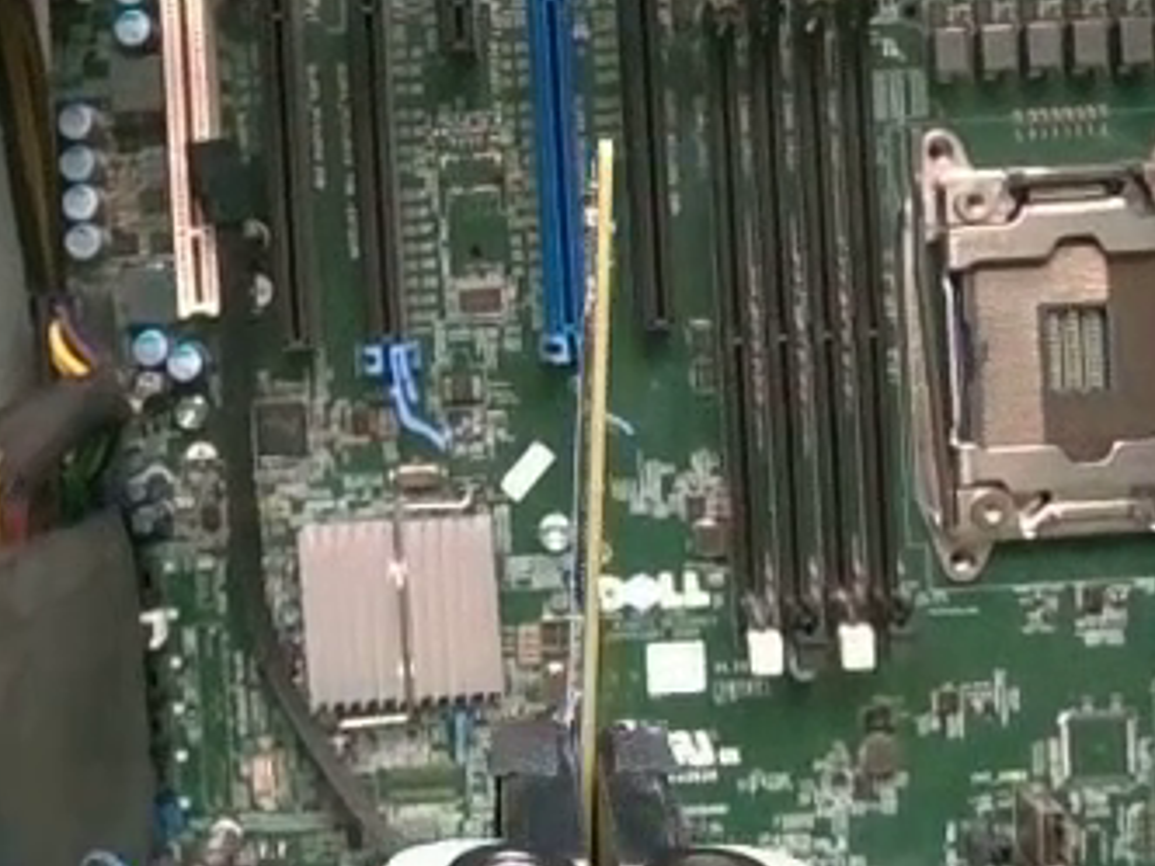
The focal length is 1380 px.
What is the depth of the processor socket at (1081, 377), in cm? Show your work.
Physical size ≈ 8.3 cm
Endpoints: (1069, 167), (1090, 532)
Apparent size = √((1090 - 1069)² + (532 - 167)²) = 366 px
Depth = focal length · physical size / apparent size = 1380 · 8.3 / 366 = 31.3 cm
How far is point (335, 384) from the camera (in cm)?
31.9
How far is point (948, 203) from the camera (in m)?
0.309
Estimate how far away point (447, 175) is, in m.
0.318
